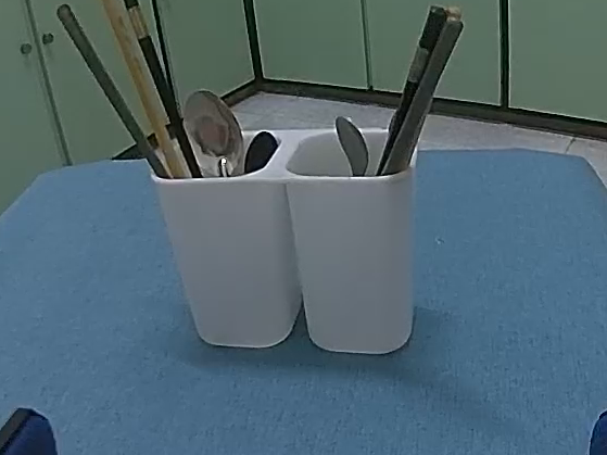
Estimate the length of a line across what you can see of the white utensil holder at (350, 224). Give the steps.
True size ≈ 12.6 cm
Edge pixels: (342, 149), (342, 352)
Size in the image = 352 − 149 = 203 px
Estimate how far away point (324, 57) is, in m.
2.24
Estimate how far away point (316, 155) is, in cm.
40.4
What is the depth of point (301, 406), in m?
0.38
